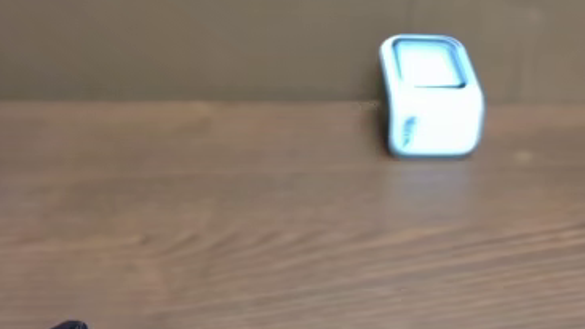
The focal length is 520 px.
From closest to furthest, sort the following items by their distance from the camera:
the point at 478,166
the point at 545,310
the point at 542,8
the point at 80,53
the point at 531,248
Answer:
the point at 545,310 < the point at 531,248 < the point at 478,166 < the point at 542,8 < the point at 80,53

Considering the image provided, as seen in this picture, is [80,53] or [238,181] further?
[80,53]

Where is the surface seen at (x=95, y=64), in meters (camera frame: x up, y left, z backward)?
(0.117, 0.227, -0.635)

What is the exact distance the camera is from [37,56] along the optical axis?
2.074 ft

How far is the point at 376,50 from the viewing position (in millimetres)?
613

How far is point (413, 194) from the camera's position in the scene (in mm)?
455

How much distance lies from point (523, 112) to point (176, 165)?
409mm

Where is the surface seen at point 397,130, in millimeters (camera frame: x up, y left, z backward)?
(33, -102, -497)

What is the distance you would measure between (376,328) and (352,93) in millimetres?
372

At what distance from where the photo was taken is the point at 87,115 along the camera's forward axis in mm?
592

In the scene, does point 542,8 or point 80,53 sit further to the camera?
point 80,53

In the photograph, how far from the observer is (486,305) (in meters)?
0.338

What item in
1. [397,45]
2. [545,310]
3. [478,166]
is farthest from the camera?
[397,45]

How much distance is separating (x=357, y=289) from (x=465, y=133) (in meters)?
0.224

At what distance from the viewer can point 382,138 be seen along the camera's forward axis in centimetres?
54.7

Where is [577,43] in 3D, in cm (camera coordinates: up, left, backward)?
(15.0, -35.2, -60.4)

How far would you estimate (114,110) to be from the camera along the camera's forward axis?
0.600 m

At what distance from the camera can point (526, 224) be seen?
0.416 meters

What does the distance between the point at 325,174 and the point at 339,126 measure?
0.330 feet

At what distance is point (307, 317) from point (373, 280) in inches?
2.25

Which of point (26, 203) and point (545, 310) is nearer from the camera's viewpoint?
point (545, 310)

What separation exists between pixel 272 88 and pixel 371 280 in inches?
13.35

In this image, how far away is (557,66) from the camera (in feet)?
2.034
